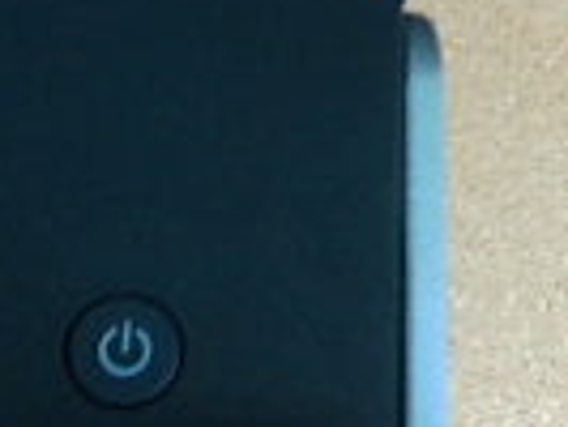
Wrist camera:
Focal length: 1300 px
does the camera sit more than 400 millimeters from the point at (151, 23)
no

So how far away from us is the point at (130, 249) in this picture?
approximately 145 millimeters

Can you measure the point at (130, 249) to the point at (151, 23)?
approximately 28 millimeters

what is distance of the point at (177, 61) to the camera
approximately 153 millimeters

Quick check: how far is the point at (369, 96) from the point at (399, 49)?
approximately 8 millimeters

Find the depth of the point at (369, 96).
approximately 156 millimeters

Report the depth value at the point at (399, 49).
approximately 159 millimeters

